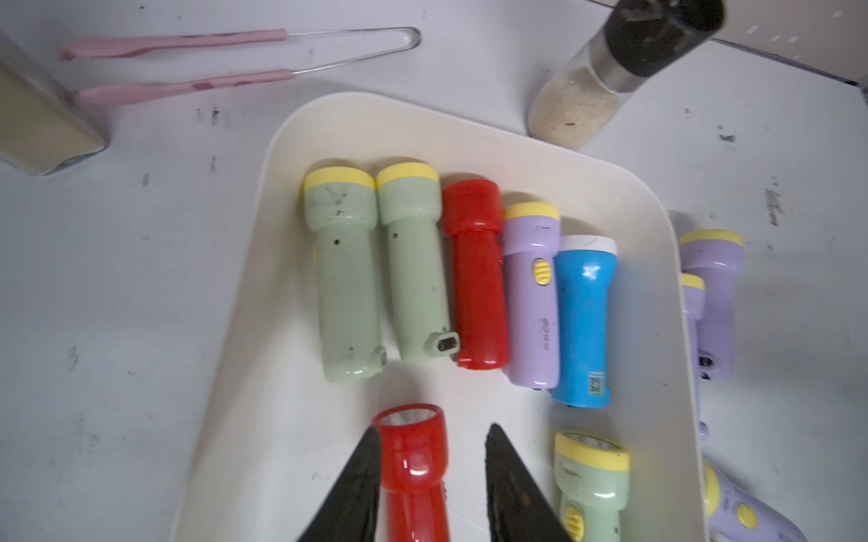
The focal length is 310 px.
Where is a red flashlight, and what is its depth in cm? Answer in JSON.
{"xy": [471, 198], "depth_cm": 20.9}
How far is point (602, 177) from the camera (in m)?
0.21
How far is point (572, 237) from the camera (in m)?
0.23
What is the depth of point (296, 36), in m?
0.25
